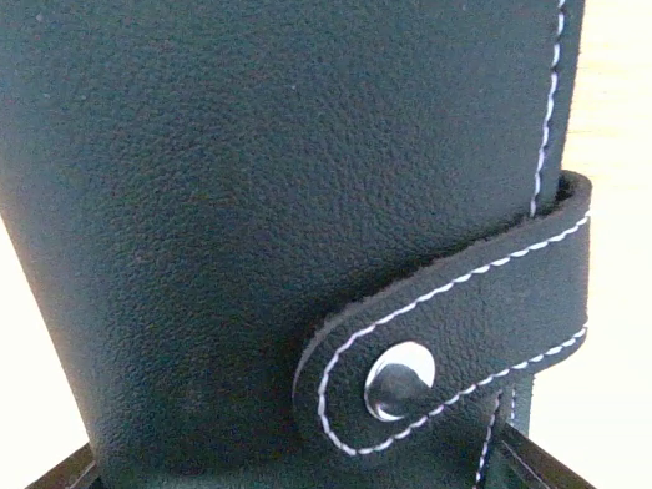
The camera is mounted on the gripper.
**Longest visible extent of the snap strap? Tell me briefly.**
Somewhere around 4.3cm.

